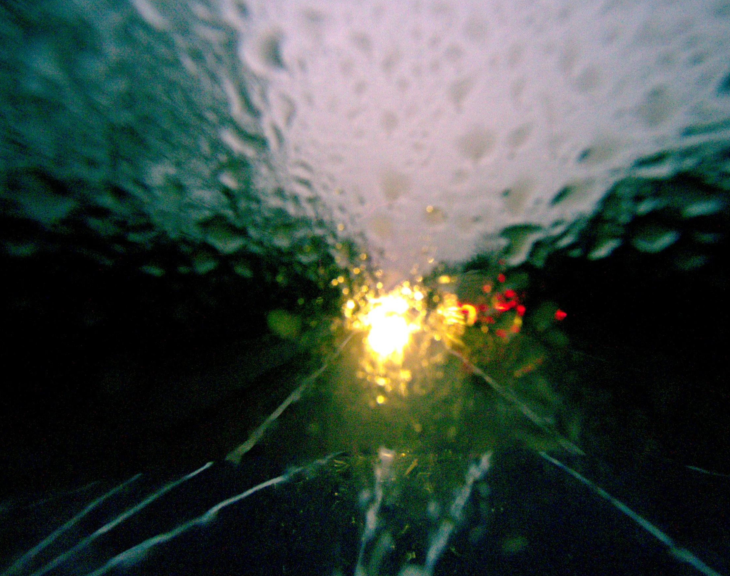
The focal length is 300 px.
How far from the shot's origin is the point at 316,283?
1631 inches

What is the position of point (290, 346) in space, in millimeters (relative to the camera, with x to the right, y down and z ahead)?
(-3018, 2376, 12359)

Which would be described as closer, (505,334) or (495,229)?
(505,334)

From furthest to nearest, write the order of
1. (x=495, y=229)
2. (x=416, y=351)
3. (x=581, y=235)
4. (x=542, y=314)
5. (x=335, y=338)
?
1. (x=495, y=229)
2. (x=581, y=235)
3. (x=542, y=314)
4. (x=335, y=338)
5. (x=416, y=351)

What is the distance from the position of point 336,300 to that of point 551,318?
122 ft

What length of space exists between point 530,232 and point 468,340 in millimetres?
32056

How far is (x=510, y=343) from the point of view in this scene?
952cm

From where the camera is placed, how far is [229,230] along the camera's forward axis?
118ft

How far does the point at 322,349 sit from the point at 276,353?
175 centimetres

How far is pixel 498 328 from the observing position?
9.64 metres

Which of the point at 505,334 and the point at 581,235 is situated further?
the point at 581,235

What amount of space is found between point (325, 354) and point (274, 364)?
5.06ft

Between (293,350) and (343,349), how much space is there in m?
2.17

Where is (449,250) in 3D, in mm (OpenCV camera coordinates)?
(9641, -4240, 33649)

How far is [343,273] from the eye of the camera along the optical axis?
5661cm

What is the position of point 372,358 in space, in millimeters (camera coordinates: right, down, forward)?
(211, 1949, 8206)

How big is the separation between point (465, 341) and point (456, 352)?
207 cm

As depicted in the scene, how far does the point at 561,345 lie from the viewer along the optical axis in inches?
387

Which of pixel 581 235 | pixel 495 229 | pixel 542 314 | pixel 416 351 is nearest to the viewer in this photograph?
pixel 416 351

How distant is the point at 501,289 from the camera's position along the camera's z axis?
9706mm

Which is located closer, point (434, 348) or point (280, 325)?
point (434, 348)

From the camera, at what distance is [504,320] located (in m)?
9.63

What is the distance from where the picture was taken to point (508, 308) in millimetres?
9646
